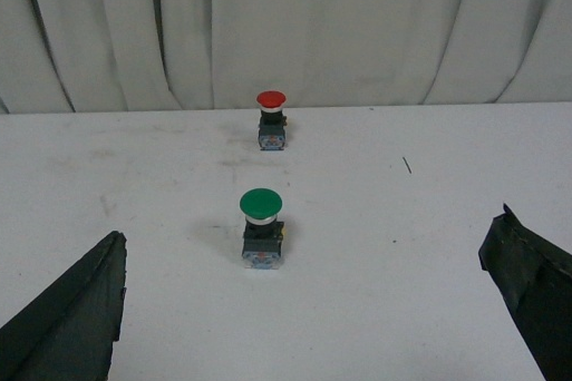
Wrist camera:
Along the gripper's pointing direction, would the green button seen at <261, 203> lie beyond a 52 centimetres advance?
No
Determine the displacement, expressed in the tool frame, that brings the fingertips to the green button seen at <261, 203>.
Left: 0.2 centimetres / down: 18.3 centimetres / forward: 23.7 centimetres
